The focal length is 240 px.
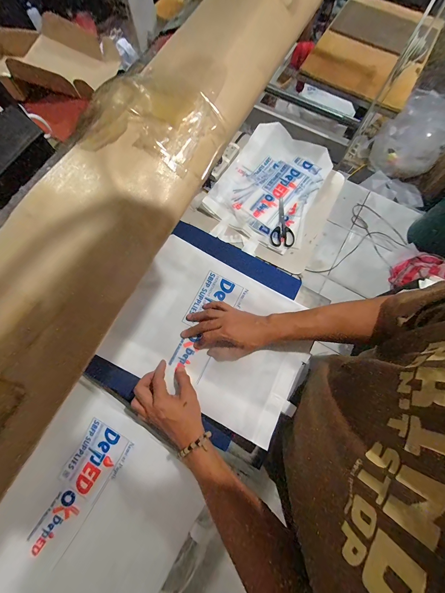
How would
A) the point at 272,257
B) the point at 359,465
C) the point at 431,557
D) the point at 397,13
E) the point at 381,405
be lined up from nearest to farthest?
the point at 431,557
the point at 359,465
the point at 381,405
the point at 272,257
the point at 397,13

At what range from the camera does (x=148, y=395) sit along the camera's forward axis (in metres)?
0.421

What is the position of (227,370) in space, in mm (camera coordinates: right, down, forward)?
(10, 149, 476)

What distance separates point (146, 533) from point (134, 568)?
0.047 m

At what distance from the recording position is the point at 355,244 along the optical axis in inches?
59.32

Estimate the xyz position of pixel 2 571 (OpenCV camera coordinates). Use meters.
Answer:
(-0.352, 0.442, 0.381)

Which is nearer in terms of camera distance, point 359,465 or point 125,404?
point 359,465

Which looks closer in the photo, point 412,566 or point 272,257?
point 412,566

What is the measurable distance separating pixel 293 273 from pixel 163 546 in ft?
2.095

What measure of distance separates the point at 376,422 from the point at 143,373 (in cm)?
38.0

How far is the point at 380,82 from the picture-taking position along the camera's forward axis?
83.9cm

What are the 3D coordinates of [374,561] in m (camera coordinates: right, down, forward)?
(0.124, 0.217, 0.195)

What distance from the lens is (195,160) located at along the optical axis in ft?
0.258

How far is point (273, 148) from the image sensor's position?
76.4cm

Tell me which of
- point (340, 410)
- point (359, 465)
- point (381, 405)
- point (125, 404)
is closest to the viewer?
point (359, 465)

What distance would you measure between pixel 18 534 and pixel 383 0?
1927mm

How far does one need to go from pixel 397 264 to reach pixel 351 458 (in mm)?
1526

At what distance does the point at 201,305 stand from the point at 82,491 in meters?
0.409

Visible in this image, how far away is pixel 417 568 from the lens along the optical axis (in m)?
0.169

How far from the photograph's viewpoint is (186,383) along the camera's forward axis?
436mm

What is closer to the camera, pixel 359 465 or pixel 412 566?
pixel 412 566

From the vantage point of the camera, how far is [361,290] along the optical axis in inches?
55.58

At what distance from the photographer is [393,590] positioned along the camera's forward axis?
0.570 feet
